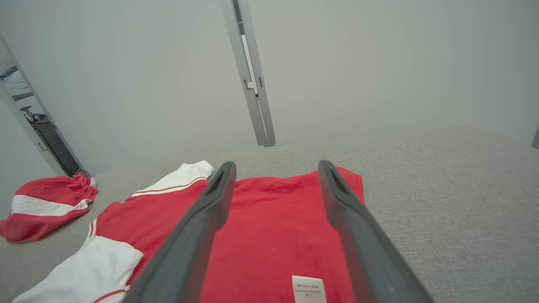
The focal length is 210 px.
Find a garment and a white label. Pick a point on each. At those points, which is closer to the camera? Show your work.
Garment: at (276, 240), depth ≈ 25.3 cm
White label: at (309, 293), depth ≈ 17.0 cm
Depths: 17.0 < 25.3
Closer: white label
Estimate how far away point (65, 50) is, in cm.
78.3
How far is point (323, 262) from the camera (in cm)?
21.8
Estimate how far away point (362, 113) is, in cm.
73.2
